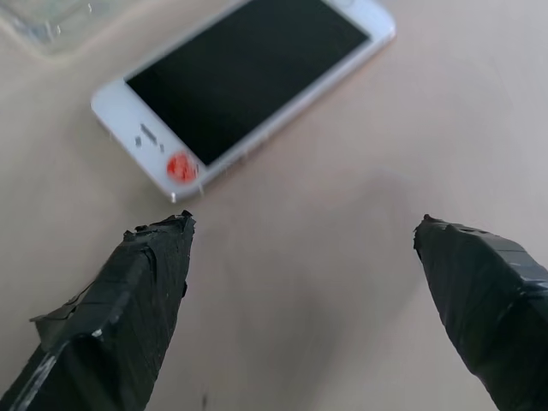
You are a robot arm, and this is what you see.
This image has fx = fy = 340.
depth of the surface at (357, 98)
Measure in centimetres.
13.0 centimeters

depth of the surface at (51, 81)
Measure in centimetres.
12.8 centimeters

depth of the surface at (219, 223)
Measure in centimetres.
10.9 centimeters

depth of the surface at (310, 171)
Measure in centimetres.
11.9 centimeters

